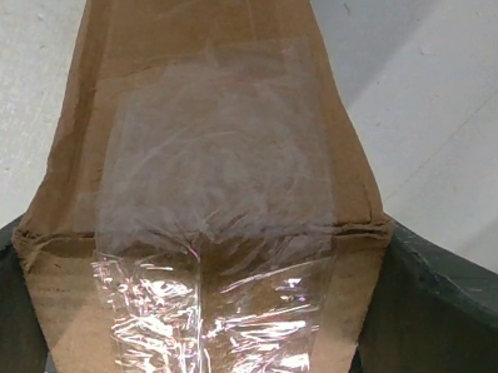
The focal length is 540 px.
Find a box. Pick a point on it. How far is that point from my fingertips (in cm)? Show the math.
Where the fingertips would meet: at (206, 210), depth ≈ 14.9 cm
Box: at (205, 229), depth ≈ 10.6 cm
Ahead = object depth - fingertip depth = 10.6 - 14.9 = -4.3 cm
Right of the fingertips ≈ 0.1 cm
Down from the fingertips ≈ -0.1 cm
Distance = √(ahead² + right² + down²) = √((-4.3)² + 0.1² + (-0.1)²) = 4.3 cm
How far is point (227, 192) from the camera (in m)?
0.113
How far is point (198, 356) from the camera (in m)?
0.124
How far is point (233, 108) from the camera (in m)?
0.132
